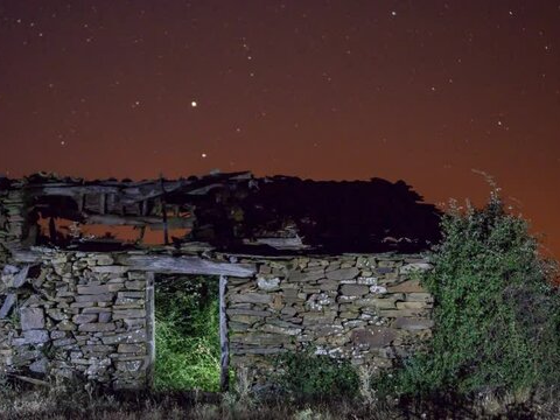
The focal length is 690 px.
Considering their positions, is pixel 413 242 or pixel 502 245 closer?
pixel 502 245

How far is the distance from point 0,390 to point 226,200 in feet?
17.9

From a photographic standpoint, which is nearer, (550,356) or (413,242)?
(550,356)

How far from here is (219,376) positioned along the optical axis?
12851 millimetres

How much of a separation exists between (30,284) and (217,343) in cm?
413

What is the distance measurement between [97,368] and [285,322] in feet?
11.1

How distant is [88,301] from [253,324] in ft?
9.71

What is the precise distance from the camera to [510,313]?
36.6ft

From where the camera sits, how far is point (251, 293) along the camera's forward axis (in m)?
12.1

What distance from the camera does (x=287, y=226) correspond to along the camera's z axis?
14.5m

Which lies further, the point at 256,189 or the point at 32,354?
the point at 256,189

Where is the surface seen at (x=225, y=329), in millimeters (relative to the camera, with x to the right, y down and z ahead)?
(-945, 2085, 12092)

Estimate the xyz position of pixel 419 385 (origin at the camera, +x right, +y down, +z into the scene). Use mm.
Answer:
(2237, 2818, 11110)

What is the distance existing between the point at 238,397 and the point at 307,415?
2701mm

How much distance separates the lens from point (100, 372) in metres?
12.1

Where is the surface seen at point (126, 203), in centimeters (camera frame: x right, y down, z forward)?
(-307, -13, 1389)

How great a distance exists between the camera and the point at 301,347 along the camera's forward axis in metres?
11.8

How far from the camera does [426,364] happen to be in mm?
11234

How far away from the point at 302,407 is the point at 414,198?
779cm

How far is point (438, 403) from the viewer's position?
31.8ft

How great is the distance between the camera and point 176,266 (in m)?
12.3
